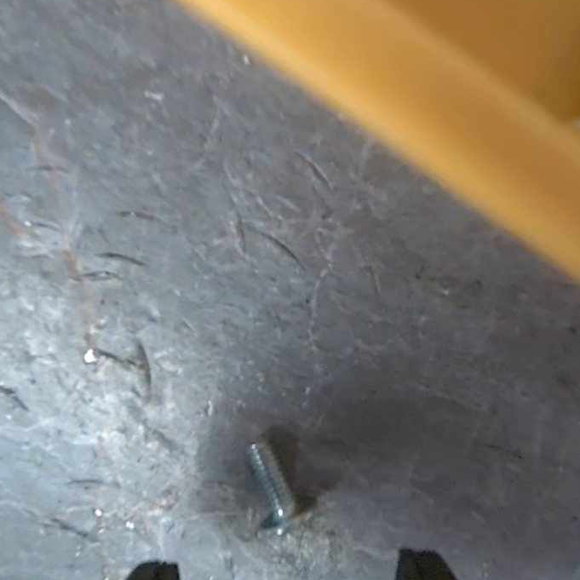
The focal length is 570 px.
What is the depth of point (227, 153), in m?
0.100
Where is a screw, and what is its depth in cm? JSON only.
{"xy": [291, 510], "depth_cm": 11.1}
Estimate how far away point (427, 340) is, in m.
0.103
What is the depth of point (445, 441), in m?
0.107
